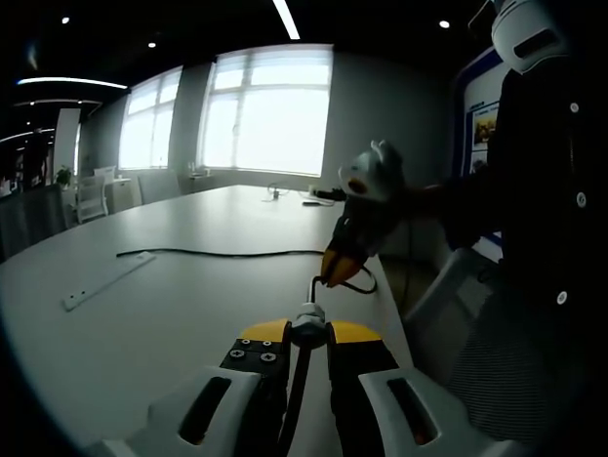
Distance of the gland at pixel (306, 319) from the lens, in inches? 4.5 in.
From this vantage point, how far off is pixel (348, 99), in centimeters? 200.7 cm.
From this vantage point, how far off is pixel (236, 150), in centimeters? 253.3 cm.
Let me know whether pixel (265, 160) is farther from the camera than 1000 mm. Yes.
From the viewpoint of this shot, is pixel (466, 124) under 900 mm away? No.
